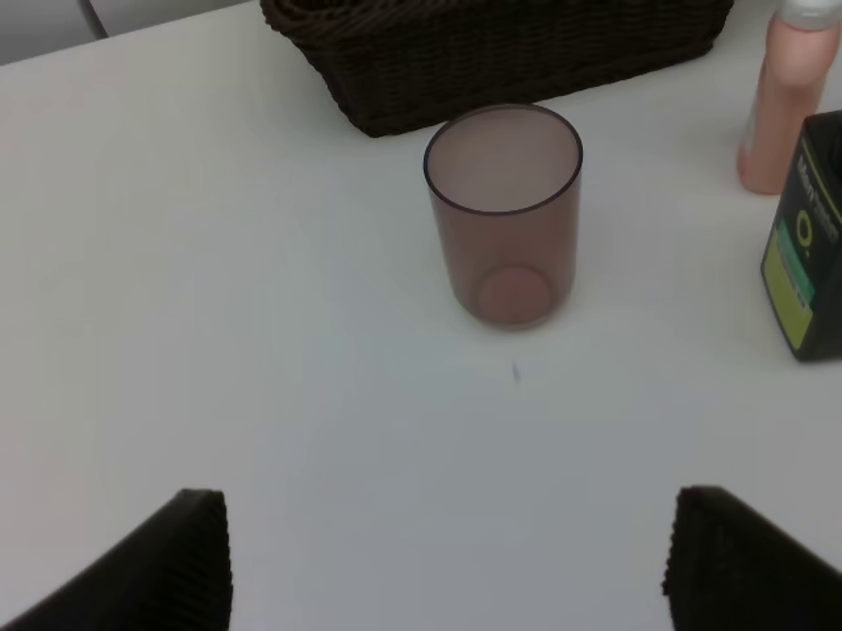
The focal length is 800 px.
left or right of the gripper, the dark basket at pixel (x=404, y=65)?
The answer is left.

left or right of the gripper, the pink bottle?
The answer is right.

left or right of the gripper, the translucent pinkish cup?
The answer is right.

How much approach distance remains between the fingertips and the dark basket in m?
I'd say 0.355 metres.

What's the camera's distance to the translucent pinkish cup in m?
I'd say 0.373 metres.

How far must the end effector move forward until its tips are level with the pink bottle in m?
Something like 0.273 metres.

